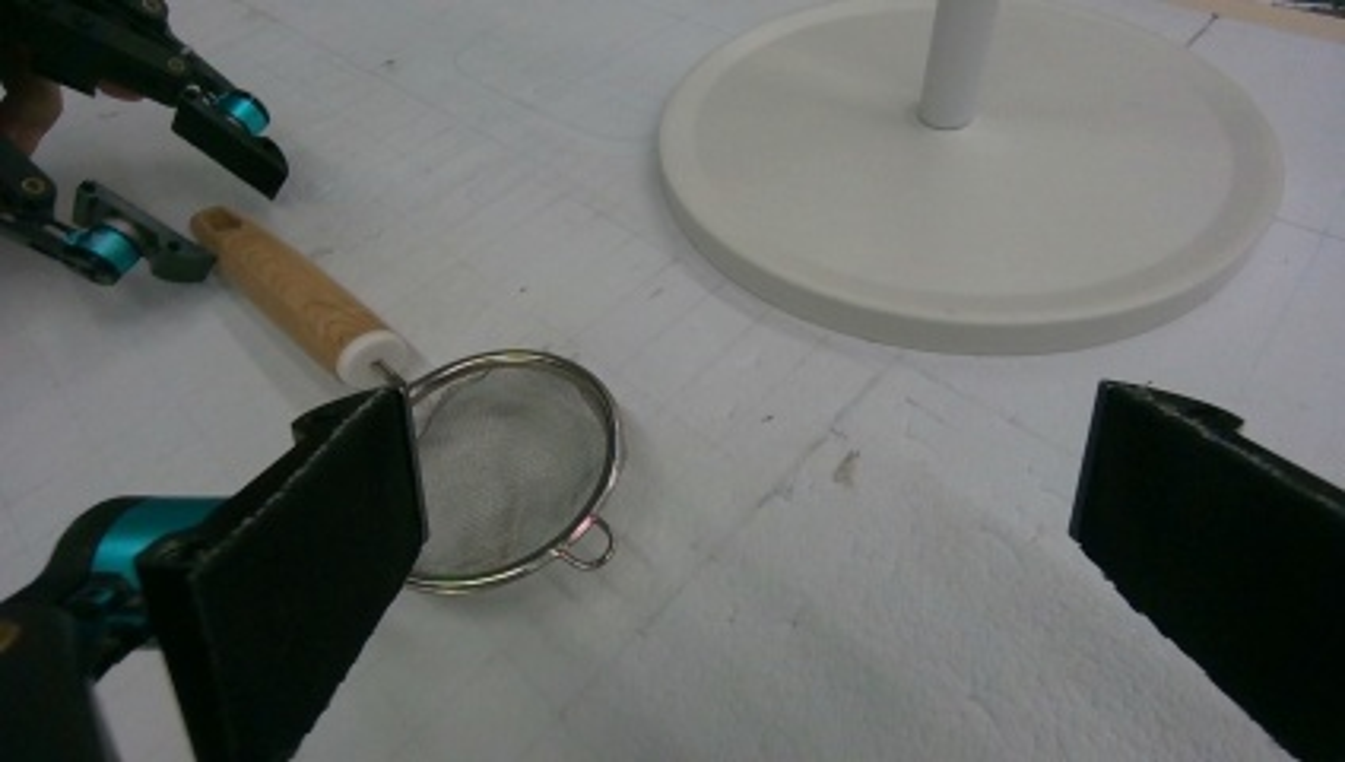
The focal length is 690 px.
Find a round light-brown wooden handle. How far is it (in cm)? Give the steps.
Location: (334, 325)
Edges: (274, 321), (319, 267)
Span in pixels = sqrt((319 - 274)^2 + (321 - 267)^2) = 70 px
True span: about 2.1 cm
Depth = focal length * true span / span in pixels = 690 * 2.1 / 70 = 20.7 cm
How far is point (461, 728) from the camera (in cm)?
14.1
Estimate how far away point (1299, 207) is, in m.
0.214
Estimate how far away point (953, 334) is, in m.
0.186
